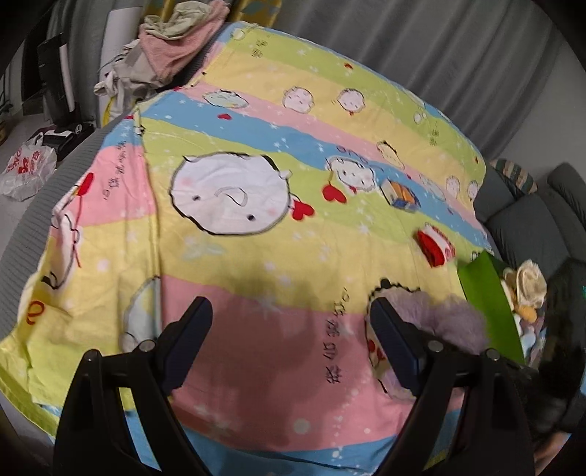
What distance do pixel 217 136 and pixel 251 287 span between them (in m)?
0.25

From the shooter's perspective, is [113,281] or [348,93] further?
[348,93]

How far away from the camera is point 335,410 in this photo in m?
0.14

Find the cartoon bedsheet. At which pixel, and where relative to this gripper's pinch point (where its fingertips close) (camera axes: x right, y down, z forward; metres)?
(256,256), offset (-0.035, -0.020, 0.079)

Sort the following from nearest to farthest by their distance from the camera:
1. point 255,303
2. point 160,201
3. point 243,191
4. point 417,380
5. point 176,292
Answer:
point 417,380
point 176,292
point 255,303
point 160,201
point 243,191

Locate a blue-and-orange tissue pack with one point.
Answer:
[401,195]

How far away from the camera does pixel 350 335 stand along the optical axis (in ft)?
0.62

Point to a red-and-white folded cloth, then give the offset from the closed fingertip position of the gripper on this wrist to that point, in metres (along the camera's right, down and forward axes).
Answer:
(435, 245), offset (0.221, -0.027, 0.170)

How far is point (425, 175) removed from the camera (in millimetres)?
575

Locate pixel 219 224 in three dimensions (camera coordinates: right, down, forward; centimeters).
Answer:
(-7.3, -1.6, 21.6)

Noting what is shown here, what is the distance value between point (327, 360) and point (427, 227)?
27.9 cm

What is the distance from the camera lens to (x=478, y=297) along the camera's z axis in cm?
26.8

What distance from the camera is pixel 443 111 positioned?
2.724ft

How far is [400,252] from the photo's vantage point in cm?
29.1

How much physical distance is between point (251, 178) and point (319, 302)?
172 mm

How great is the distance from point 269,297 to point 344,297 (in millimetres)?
78

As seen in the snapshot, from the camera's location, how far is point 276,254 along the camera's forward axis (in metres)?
0.22

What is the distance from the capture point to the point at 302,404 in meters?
0.13

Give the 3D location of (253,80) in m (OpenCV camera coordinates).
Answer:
(-0.098, -0.392, 0.442)

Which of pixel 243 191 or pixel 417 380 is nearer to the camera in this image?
pixel 417 380
